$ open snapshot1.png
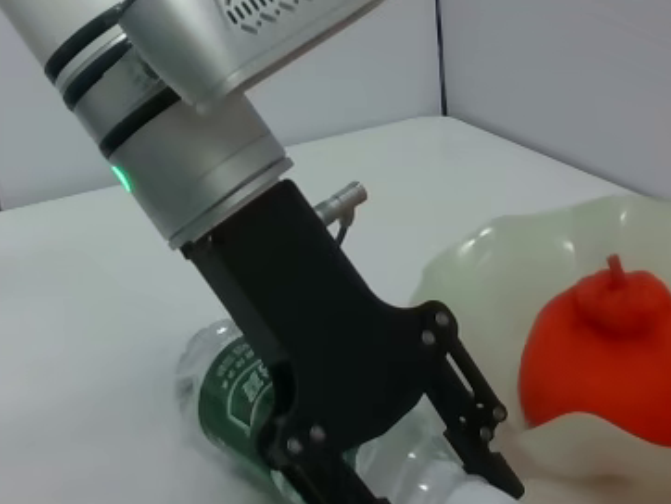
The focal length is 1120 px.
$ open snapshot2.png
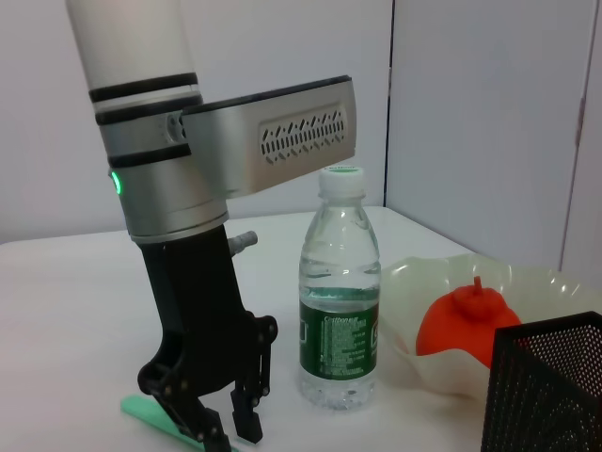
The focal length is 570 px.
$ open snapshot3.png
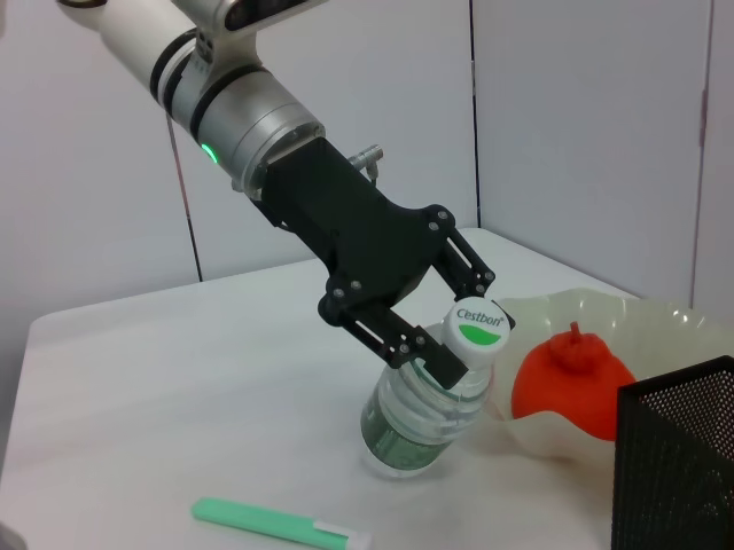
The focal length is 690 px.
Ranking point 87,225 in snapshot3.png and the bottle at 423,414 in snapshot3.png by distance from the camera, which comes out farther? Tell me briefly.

I'd go with point 87,225 in snapshot3.png.

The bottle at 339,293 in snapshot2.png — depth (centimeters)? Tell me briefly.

39 cm or so.

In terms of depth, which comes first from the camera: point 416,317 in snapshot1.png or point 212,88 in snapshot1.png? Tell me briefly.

Point 212,88 in snapshot1.png sits closer.

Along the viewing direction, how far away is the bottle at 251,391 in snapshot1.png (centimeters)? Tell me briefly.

The bottle at 251,391 in snapshot1.png sits about 46 cm away.

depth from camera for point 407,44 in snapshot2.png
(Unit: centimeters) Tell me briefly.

86 cm, roughly.

